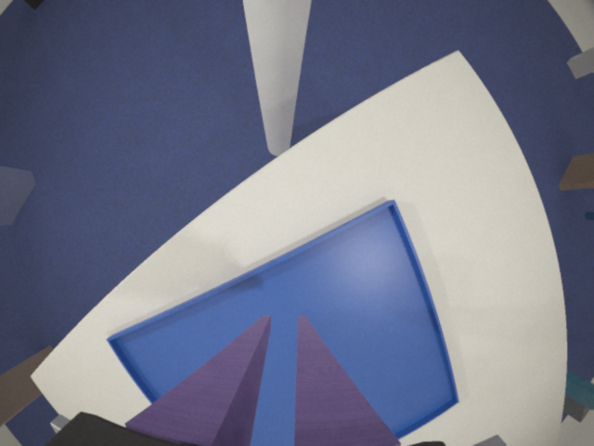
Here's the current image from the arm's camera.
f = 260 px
the tray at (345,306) side relative to gripper (left/right):
Right
the tray offset from fingertips along pointing direction:
6.2 centimetres
gripper advance to level with the point at (478,214):
7.6 centimetres
offset from gripper axis to the point at (384,418):
10.9 centimetres to the right / 16.7 centimetres down
fingertips to the point at (522,172):
33.0 centimetres
Fingers up or down in cam image for the point at (478,214):
Up
